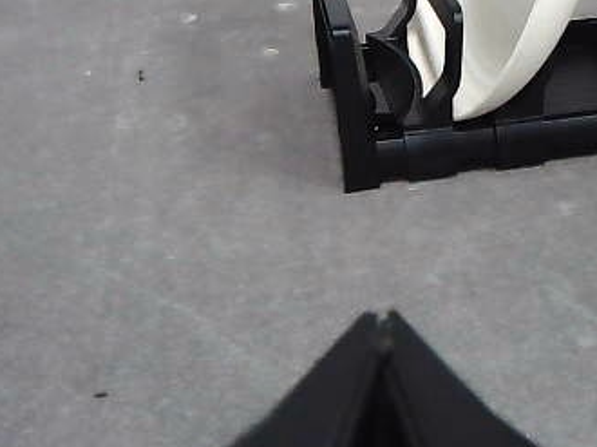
is the spot at [341, 6] closer than 80 cm to the camera
Reply YES or NO.
YES
how far away is the spot at [330, 268] from the camera in this shot
[cm] Reply in plain English.
The depth of the spot at [330, 268] is 32.8 cm.
Camera distance of the spot at [15, 236]? [cm] Reply in plain English.
Along the camera's viewing axis, the spot at [15, 236] is 36.7 cm out.
Is it more than 80 cm from the camera to the spot at [570, 194]? Reply YES or NO.
NO
Taking depth into account, what's the distance between the spot at [341, 6] and the spot at [330, 268]? [cm] Reply in plain English.
The Euclidean distance from the spot at [341, 6] to the spot at [330, 268] measures 11.9 cm.
